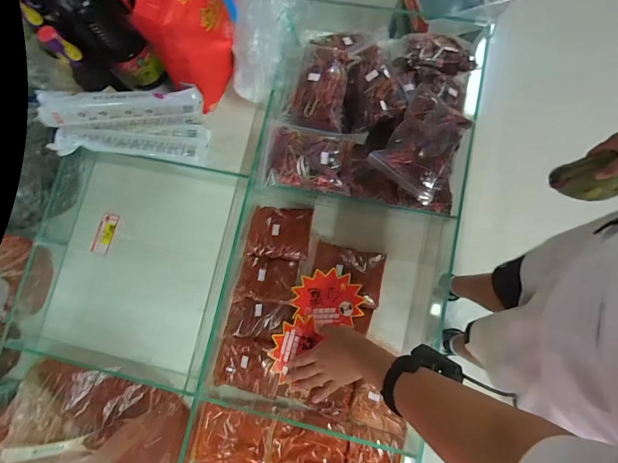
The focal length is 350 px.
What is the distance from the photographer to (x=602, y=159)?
1.875 ft

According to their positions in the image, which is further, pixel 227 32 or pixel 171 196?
pixel 171 196

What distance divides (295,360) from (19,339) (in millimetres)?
562

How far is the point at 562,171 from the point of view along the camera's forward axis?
63.1 centimetres

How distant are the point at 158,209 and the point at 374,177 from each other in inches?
18.96

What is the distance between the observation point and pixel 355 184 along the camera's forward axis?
0.677 meters

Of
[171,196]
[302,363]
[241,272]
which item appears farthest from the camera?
[171,196]

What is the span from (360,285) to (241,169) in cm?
35.7

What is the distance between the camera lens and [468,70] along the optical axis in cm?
69.3

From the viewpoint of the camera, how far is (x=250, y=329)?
0.679 meters

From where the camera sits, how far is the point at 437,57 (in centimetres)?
68.5

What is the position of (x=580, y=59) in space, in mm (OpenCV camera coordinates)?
(1386, -881, 1789)

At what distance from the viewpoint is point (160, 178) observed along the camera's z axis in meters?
0.798

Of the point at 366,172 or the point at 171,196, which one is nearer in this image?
the point at 366,172

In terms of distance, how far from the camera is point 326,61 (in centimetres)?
67.4

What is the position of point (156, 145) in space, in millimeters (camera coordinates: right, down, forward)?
(-313, -178, 721)

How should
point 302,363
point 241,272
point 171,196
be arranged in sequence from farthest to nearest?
point 171,196 → point 241,272 → point 302,363

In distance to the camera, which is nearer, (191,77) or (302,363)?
(302,363)

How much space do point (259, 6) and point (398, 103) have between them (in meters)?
0.321

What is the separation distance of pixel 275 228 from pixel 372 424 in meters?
0.412

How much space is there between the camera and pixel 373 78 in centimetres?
66.0

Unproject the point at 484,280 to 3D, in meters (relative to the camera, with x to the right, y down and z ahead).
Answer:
(0.536, 0.151, 1.070)

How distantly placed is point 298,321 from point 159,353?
0.981 ft
